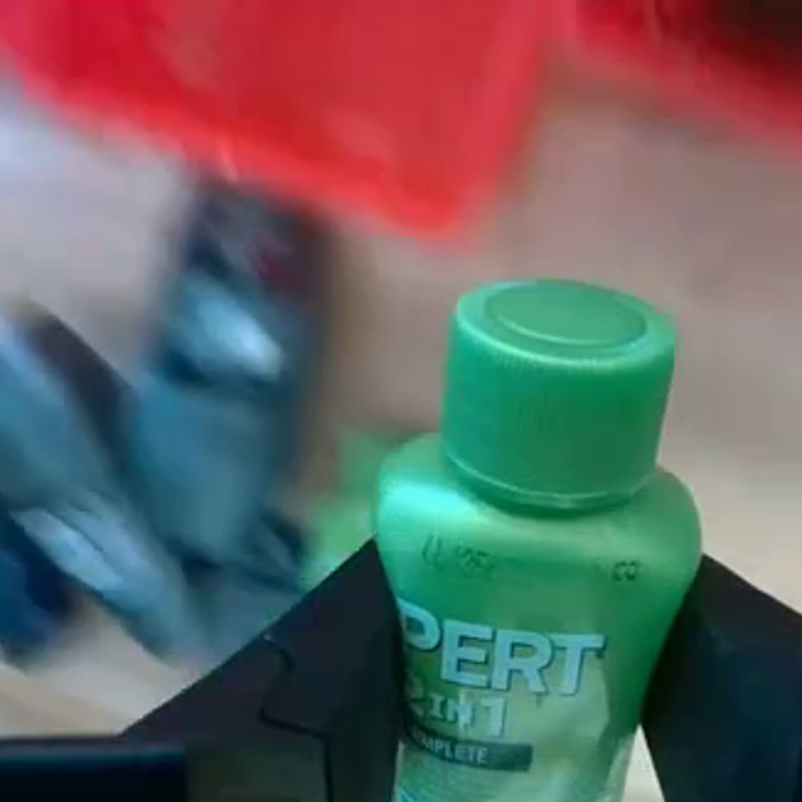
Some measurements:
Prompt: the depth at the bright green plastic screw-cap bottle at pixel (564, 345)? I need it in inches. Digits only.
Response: 3.0

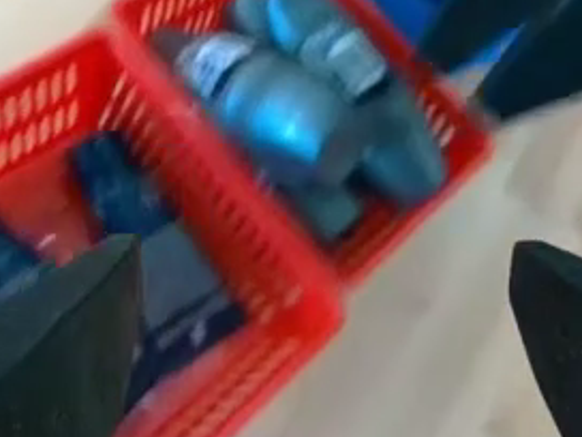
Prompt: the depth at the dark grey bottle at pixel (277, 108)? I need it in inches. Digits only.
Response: 12.4

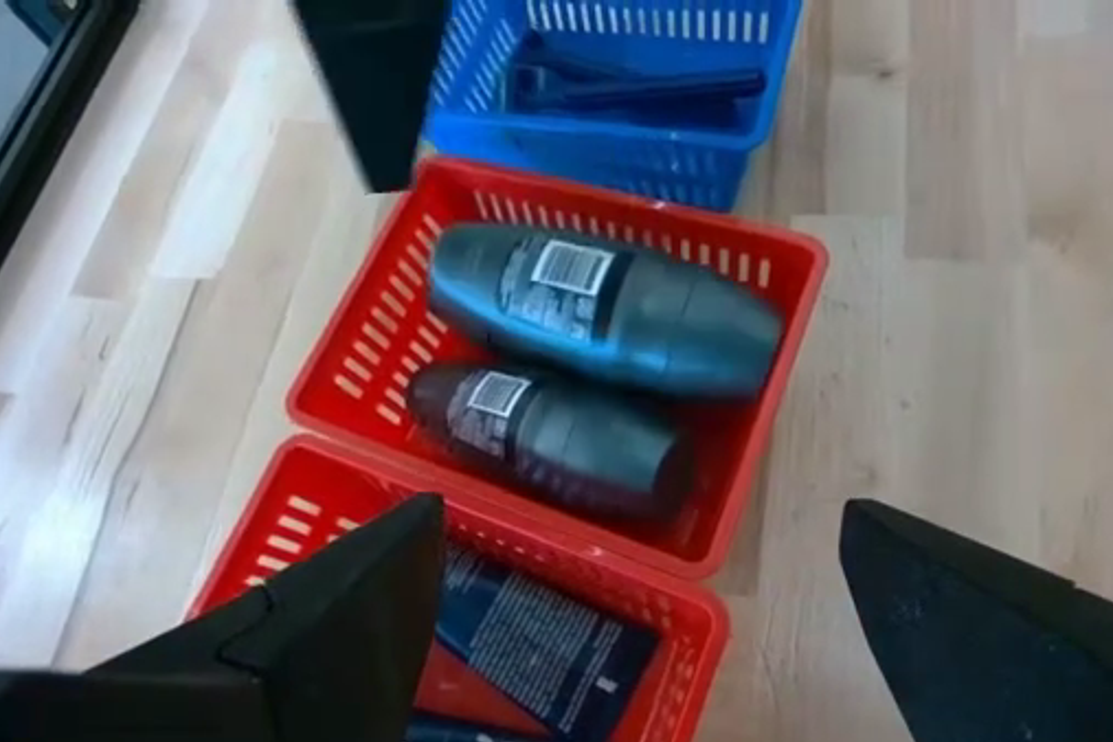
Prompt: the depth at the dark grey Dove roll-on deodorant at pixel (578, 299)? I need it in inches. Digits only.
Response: 9.8

